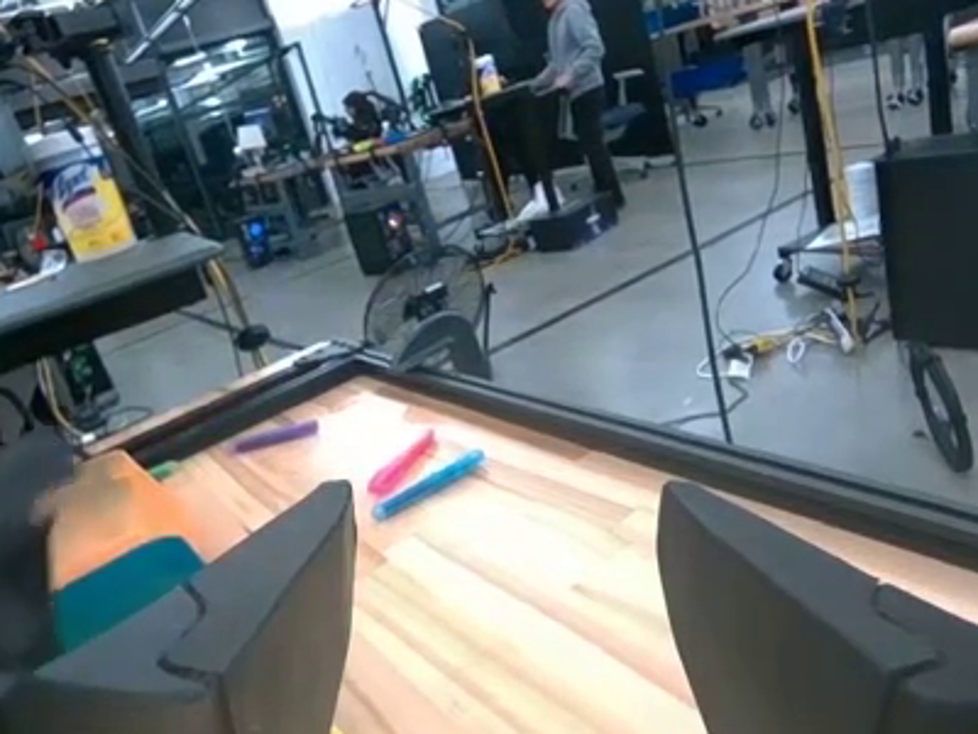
1. I need the distance between the fingertips and the blue marker. Give it in centimetres. Reply in plain English.
It's 44.5cm.
